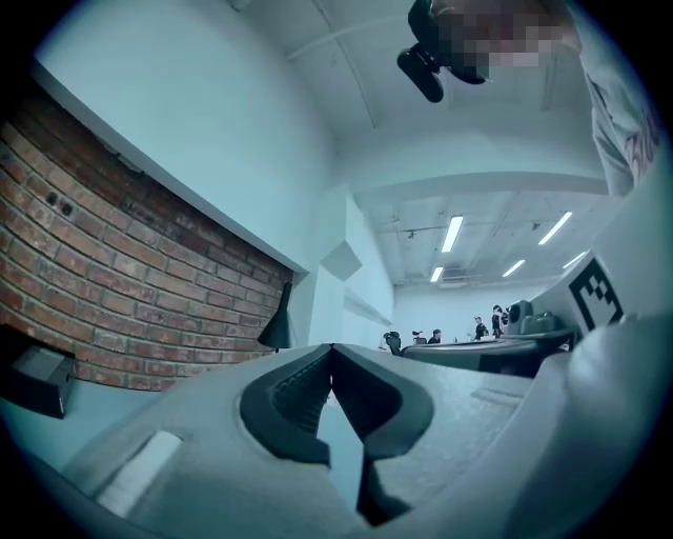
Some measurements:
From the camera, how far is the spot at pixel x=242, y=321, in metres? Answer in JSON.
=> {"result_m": 0.656}
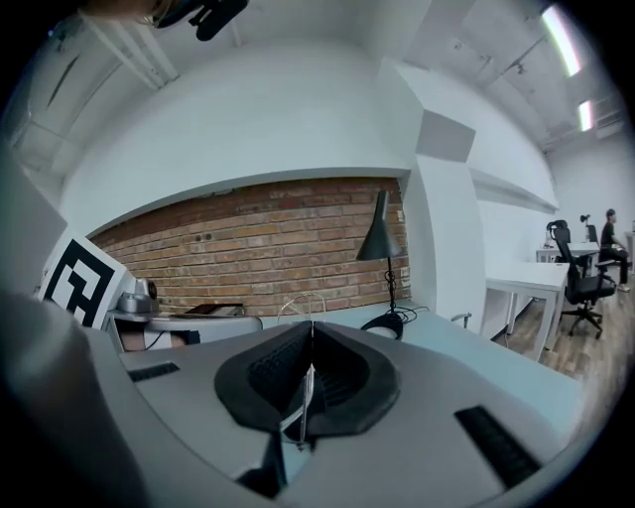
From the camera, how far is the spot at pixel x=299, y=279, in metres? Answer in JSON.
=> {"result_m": 0.718}
